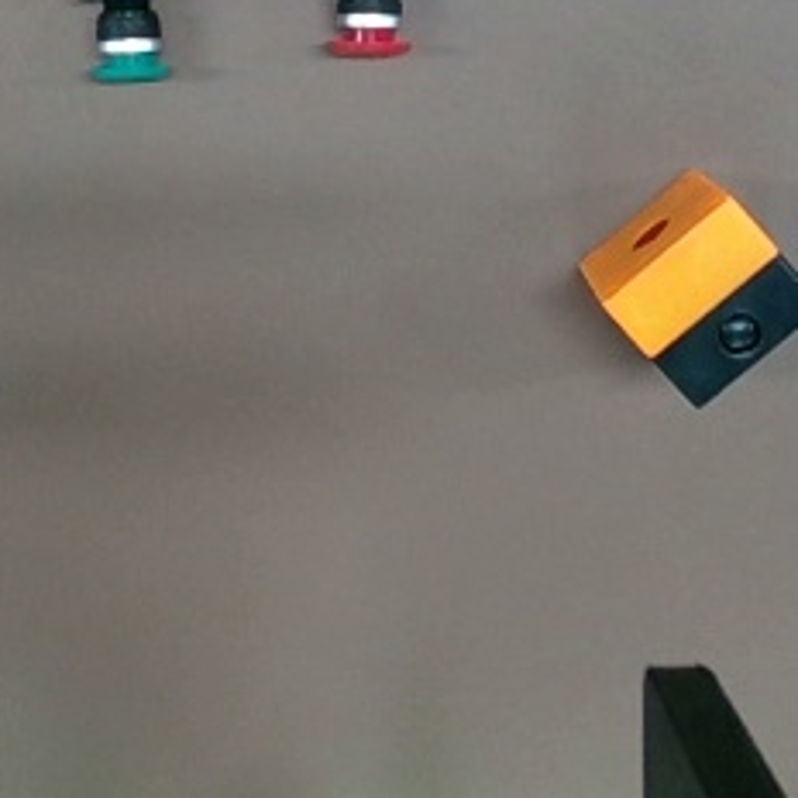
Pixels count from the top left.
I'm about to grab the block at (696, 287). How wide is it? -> 2.9 inches
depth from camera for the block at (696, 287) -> 22.3 inches
